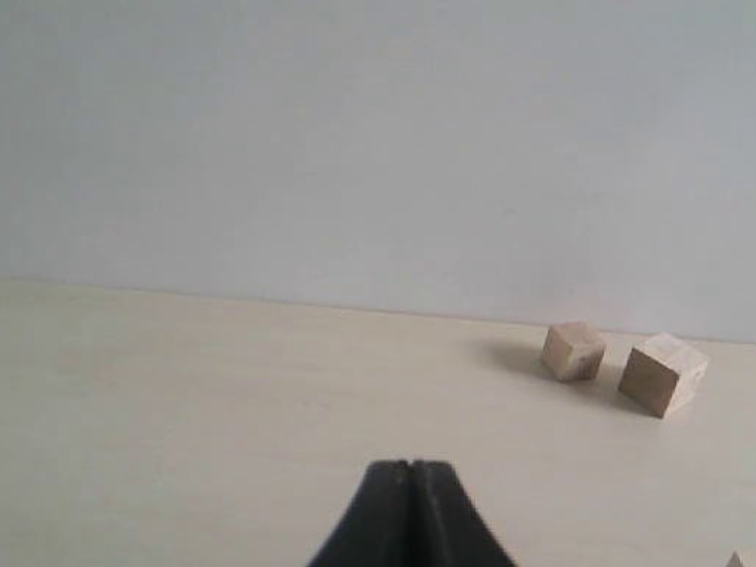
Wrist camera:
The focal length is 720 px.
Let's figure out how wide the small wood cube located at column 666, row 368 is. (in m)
0.067 m

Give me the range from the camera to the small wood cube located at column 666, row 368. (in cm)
About 63.2 cm.

